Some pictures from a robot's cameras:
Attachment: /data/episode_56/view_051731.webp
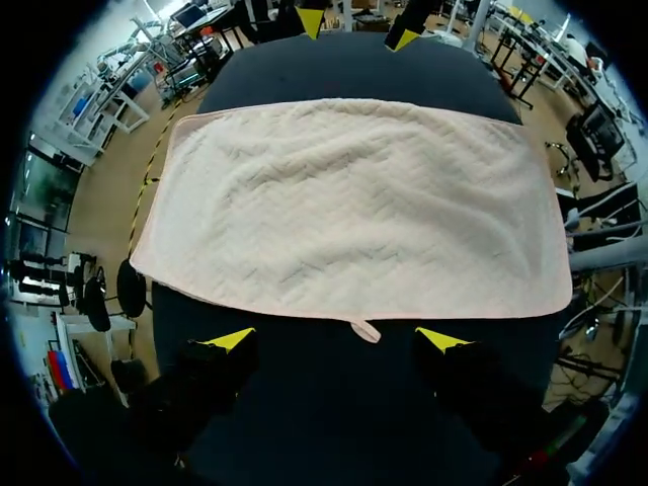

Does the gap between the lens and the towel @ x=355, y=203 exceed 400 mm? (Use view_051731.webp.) nope
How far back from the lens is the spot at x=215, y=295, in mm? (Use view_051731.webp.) 236
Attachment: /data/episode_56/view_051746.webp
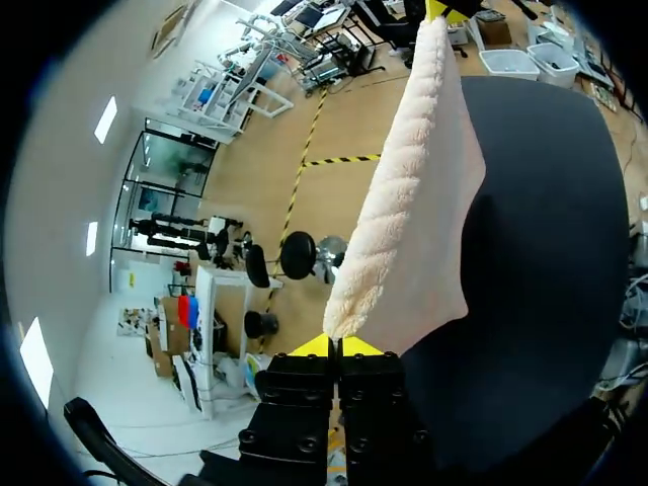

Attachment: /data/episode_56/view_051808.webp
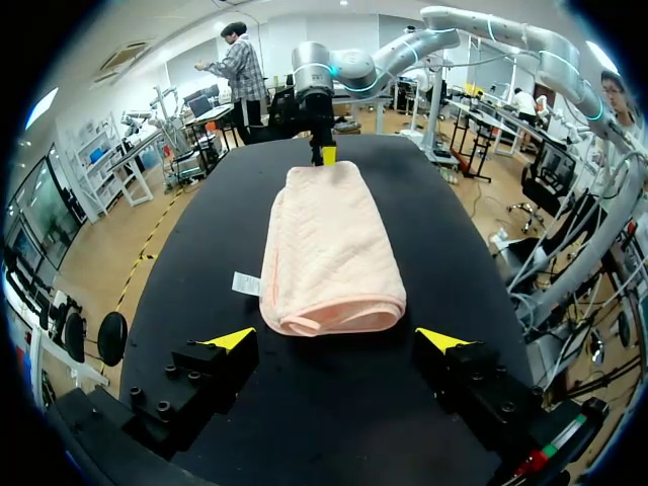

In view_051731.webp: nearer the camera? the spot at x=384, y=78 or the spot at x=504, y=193 spot at x=504, y=193
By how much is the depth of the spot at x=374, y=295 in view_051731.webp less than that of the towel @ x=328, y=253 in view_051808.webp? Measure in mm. 56
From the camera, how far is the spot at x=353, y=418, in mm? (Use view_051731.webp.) 204
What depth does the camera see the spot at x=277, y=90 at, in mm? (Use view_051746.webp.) 2576
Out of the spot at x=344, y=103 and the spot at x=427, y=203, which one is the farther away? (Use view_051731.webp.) spot at x=344, y=103
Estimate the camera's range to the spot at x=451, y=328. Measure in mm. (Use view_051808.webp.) 249
